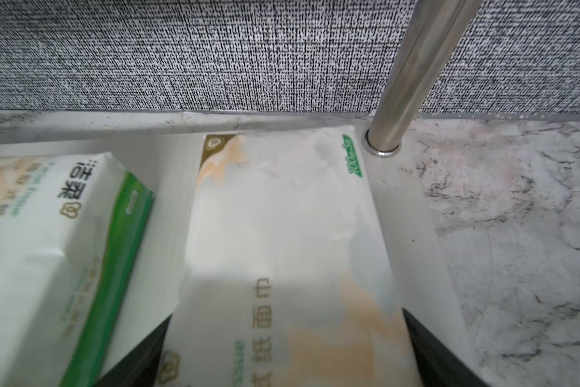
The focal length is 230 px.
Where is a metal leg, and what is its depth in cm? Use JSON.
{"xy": [414, 66], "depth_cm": 12.2}
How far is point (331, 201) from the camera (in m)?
0.10
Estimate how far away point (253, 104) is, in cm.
31.5
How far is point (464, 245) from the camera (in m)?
0.21
